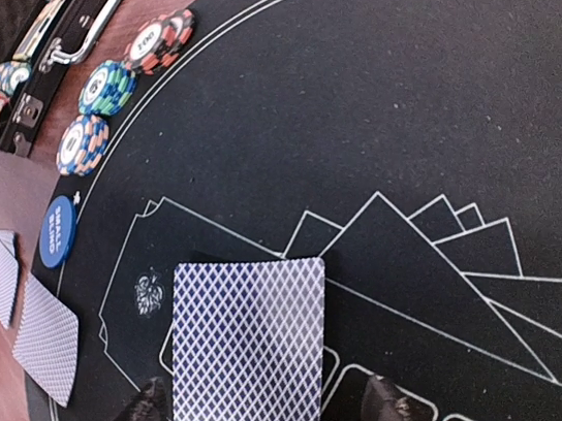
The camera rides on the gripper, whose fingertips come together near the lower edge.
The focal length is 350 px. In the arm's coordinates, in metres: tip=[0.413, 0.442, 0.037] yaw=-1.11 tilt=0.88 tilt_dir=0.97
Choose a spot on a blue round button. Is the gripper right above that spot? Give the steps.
Blue round button: pixel (58, 226)
Spot straight below the gripper: (285, 394)
Error right in the image ~ -0.162 m
Error up in the image ~ 0.080 m
Image right, in the arm's axes = (cos(yaw), sin(yaw)) = (cos(-1.11), sin(-1.11)) = (0.445, -0.896)
Image up, in the arm's axes = (-sin(yaw), cos(yaw)) = (0.896, 0.445)
Move = error right * image right + error up * image up = -0.162 * (0.445, -0.896) + 0.080 * (0.896, 0.445) = (0.000, 0.181) m
Goal = tip + move = (0.413, 0.442) + (0.000, 0.181) = (0.413, 0.623) m
Length of the move = sqrt(0.000**2 + 0.181**2) = 0.181 m
Lined up (within 0.02 m)? 0.181 >= 0.02, so no
